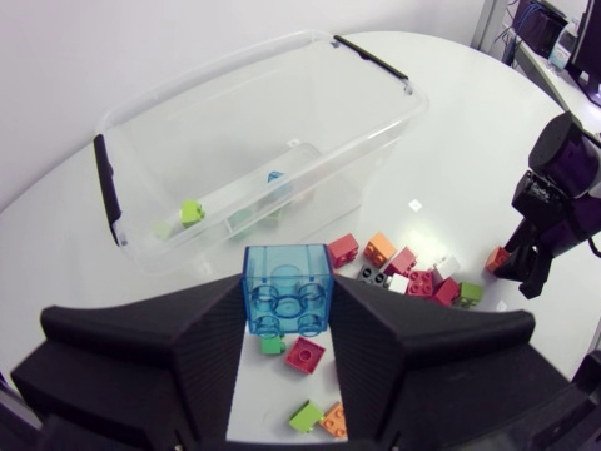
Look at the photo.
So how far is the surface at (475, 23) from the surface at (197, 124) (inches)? about 56.3 in
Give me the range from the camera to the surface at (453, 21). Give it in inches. about 32.7 in
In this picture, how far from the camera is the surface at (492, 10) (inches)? about 20.4 in
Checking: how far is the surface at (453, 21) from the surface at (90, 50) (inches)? about 49.6 in
